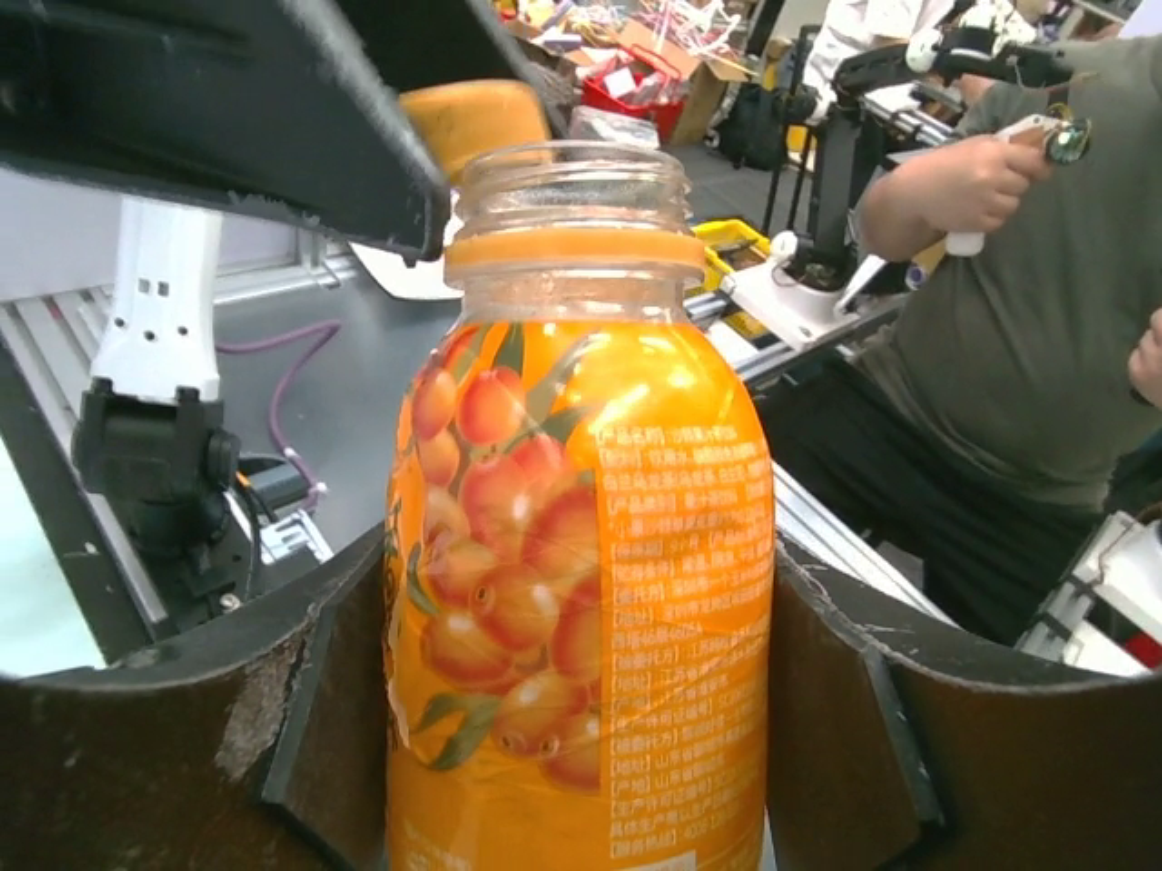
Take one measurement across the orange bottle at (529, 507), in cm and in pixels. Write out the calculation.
Actual span ≈ 5.9 cm
Edges: (389, 507), (772, 507)
Span in pixels = 772 − 389 = 383 px
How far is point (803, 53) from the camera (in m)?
2.60
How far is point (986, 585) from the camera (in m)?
0.93
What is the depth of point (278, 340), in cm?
71.5
